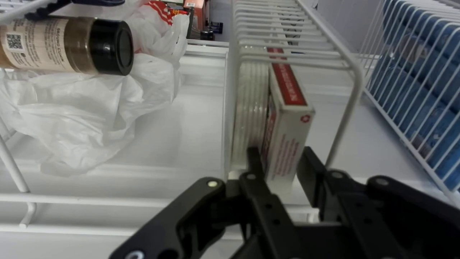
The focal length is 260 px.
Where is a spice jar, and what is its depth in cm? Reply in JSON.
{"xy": [68, 44], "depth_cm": 19.7}
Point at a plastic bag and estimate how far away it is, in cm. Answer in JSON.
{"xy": [90, 104], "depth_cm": 22.3}
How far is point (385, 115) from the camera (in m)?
0.32
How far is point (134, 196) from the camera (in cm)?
21.3
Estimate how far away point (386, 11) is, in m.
0.34
